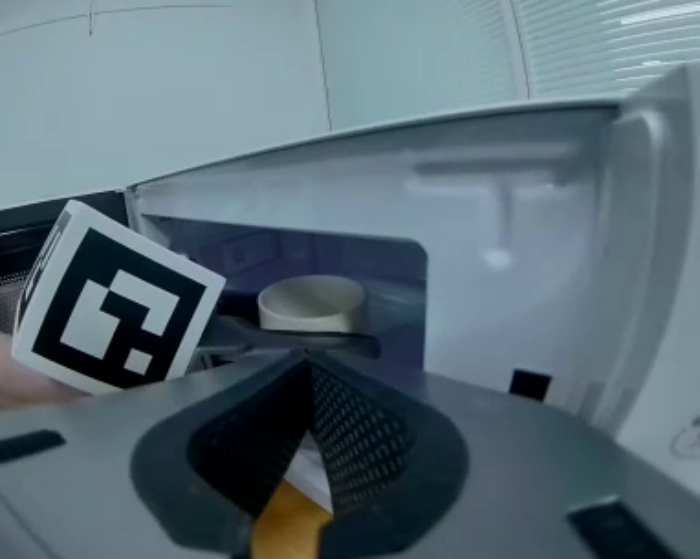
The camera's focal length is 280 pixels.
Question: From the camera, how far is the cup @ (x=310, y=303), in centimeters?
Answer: 24.2 cm.

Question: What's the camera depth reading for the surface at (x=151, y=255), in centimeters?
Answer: 9.1 cm.

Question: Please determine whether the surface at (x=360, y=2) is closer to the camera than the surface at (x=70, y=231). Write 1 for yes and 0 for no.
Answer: 0

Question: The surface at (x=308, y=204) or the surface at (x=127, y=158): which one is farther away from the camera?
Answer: The surface at (x=127, y=158).

